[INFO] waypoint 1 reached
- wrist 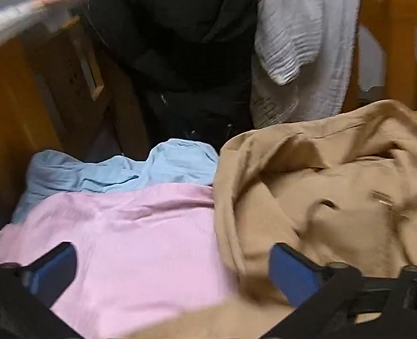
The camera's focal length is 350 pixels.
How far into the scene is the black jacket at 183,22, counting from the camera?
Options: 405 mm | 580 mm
580 mm

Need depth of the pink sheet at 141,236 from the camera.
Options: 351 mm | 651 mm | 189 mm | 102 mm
351 mm

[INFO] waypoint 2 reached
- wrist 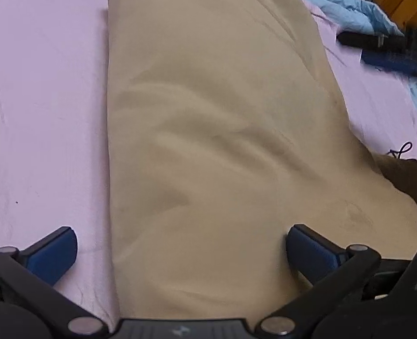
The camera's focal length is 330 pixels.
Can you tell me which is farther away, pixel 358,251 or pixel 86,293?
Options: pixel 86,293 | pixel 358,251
pixel 86,293

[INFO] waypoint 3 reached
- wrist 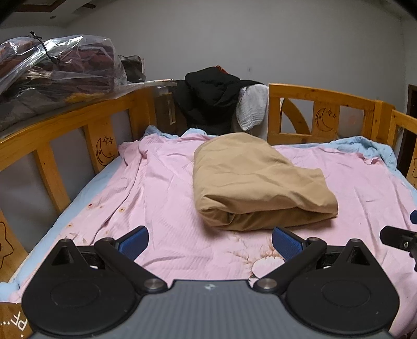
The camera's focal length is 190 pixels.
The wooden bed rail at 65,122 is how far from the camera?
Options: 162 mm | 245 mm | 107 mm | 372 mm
372 mm

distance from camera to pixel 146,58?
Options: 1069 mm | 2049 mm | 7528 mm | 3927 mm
2049 mm

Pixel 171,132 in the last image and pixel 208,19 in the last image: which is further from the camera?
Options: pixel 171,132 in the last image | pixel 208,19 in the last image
pixel 208,19 in the last image

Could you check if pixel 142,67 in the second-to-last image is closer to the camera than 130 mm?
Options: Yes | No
No

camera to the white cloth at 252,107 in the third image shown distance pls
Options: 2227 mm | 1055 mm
1055 mm

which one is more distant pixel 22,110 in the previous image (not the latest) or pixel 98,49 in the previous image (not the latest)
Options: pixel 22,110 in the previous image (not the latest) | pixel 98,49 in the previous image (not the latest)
pixel 98,49 in the previous image (not the latest)

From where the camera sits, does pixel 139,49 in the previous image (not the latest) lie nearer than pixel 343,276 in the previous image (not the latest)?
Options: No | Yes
No

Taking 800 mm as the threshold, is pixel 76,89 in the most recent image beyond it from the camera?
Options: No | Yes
No

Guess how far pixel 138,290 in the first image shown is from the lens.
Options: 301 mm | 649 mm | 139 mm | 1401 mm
301 mm

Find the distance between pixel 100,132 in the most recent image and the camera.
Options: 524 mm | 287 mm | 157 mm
524 mm

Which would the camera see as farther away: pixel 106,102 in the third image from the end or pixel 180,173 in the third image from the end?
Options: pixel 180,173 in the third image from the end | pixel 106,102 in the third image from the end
pixel 106,102 in the third image from the end

